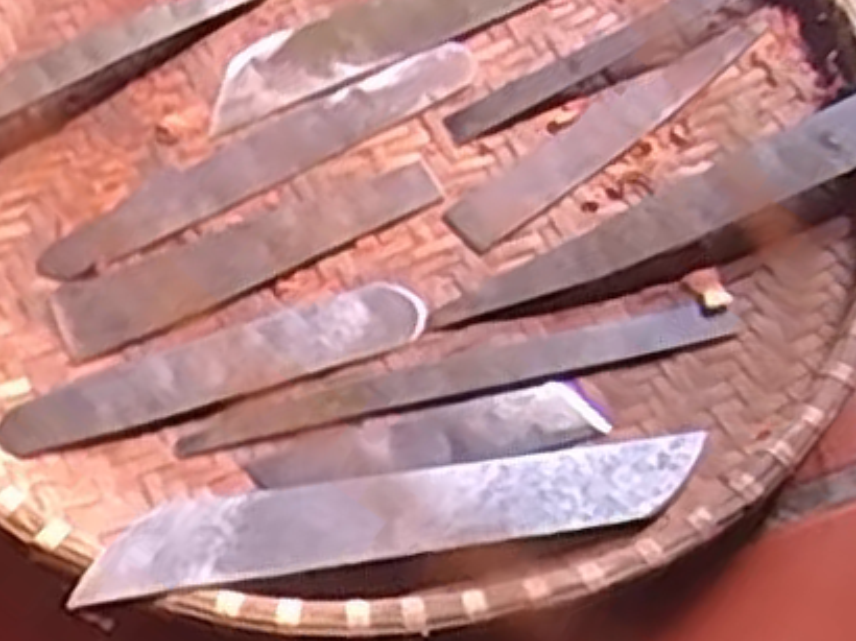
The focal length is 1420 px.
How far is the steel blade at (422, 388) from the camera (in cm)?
45.6
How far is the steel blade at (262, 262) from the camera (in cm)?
47.0
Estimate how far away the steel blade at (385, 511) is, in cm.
41.3
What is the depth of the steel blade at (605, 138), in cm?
49.9
